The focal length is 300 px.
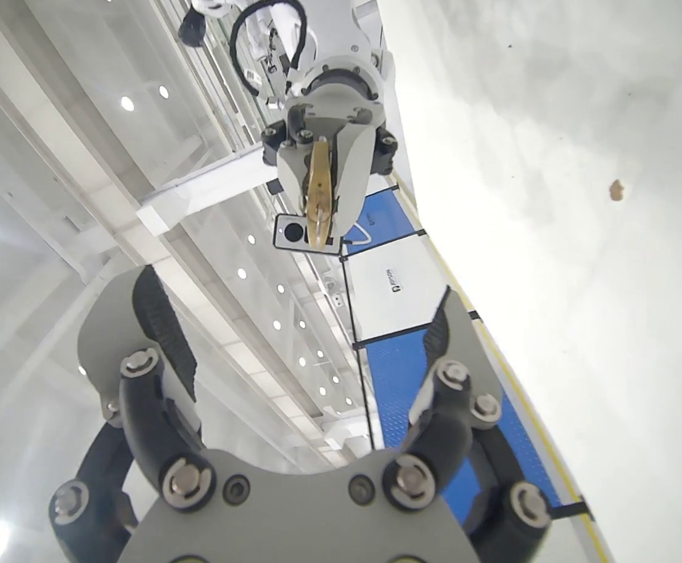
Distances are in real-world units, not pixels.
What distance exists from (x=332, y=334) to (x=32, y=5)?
6.510 metres

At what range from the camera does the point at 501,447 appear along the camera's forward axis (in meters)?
0.080

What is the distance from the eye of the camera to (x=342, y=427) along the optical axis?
5448 millimetres

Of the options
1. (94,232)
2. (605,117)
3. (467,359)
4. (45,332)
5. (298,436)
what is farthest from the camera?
(298,436)

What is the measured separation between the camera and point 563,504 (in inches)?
64.28

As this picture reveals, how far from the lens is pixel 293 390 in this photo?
5.831 m

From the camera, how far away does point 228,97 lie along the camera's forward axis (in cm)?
513.5

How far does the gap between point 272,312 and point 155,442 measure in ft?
20.038

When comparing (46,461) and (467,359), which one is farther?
(46,461)

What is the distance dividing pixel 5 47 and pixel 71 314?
316.8 cm

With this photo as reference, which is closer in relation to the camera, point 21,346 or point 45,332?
point 21,346

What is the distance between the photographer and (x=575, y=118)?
20.4cm

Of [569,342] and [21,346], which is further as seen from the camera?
[21,346]

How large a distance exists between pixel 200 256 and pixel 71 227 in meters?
1.923

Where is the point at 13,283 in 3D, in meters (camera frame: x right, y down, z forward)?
(-3.345, 0.017, 2.518)

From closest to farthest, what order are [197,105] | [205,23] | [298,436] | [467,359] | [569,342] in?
1. [467,359]
2. [569,342]
3. [205,23]
4. [197,105]
5. [298,436]

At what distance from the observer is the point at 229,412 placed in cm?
475.2

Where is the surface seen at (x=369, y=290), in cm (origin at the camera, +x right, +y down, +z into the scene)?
(30.8, 9.4, 327.5)

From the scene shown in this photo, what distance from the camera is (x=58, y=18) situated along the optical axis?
10.082 feet

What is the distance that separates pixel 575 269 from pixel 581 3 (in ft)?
0.607

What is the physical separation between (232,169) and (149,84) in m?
2.255

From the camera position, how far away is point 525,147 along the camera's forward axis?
0.273 m

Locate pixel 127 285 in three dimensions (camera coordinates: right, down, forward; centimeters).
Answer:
(-7.1, 0.1, 9.1)
